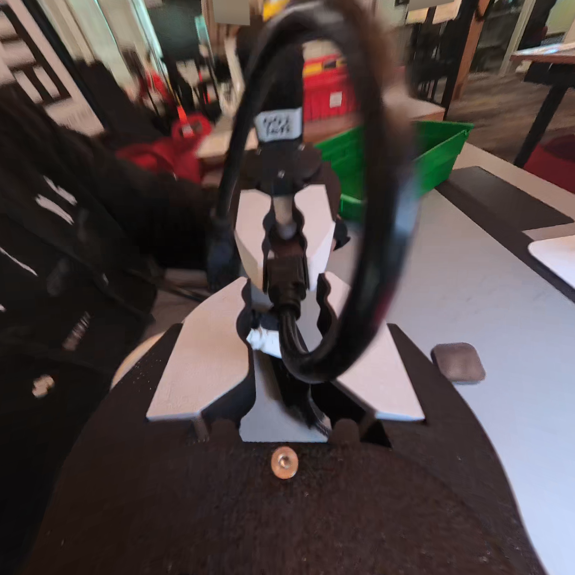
Query: Need the closer of pixel (x=136, y=126) and pixel (x=527, y=258) to the camera.
Result: pixel (x=527, y=258)
Query: What's the z-distance of pixel (x=295, y=315) from the camera in cm? Round it. Spell it out.
Result: thirteen centimetres
Query: depth of pixel (x=481, y=154)
Answer in cm. Round it. Spell it out.
Result: sixty centimetres
